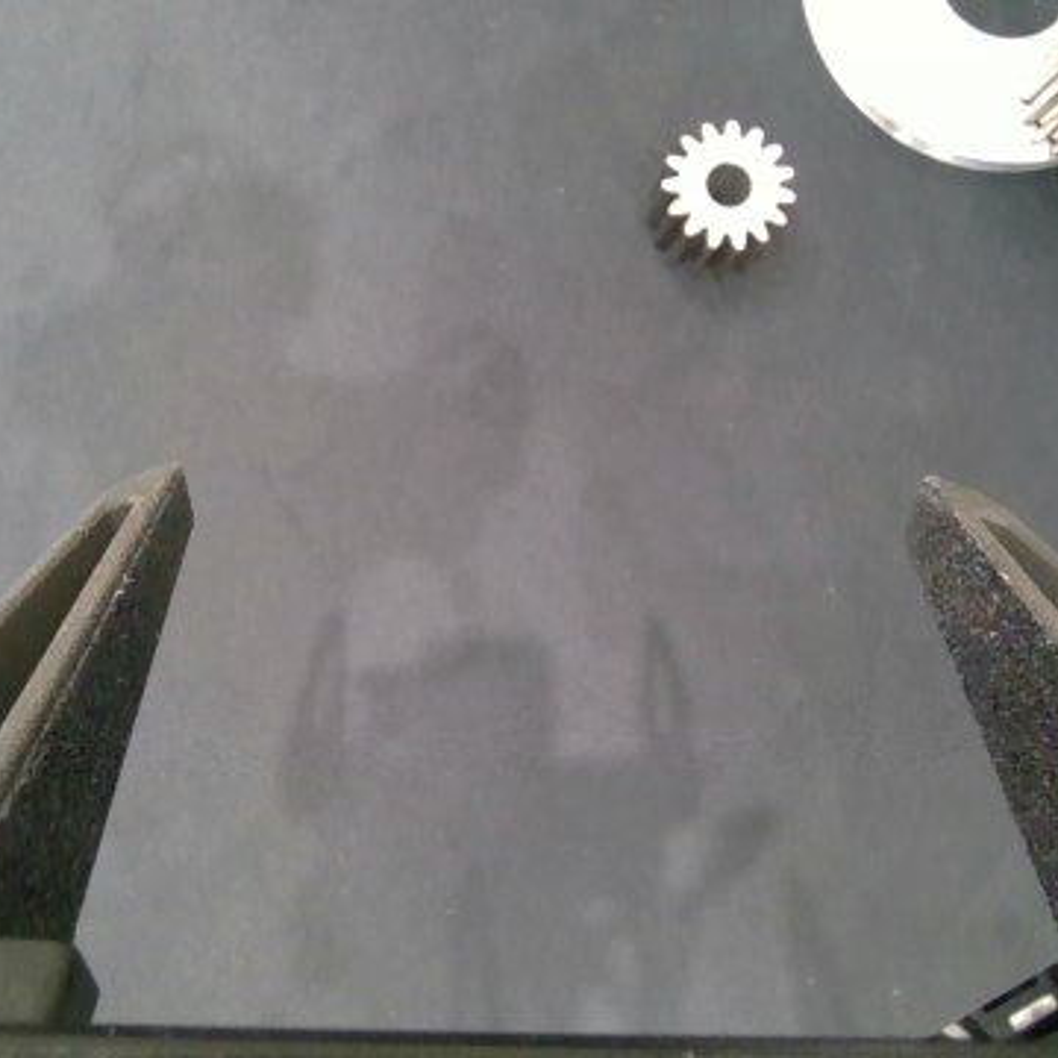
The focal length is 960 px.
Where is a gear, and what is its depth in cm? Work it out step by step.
Location: (721, 201)
Endpoints: (703, 263), (747, 129)
Apparent size = sqrt((747 - 703)^2 + (263 - 129)^2) = 141 px
Physical size ≈ 4.4 cm
Depth = focal length * physical size / apparent size = 960 * 4.4 / 141 = 30.0 cm
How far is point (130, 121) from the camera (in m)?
0.319
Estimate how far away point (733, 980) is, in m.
0.303
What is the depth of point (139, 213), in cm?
31.6
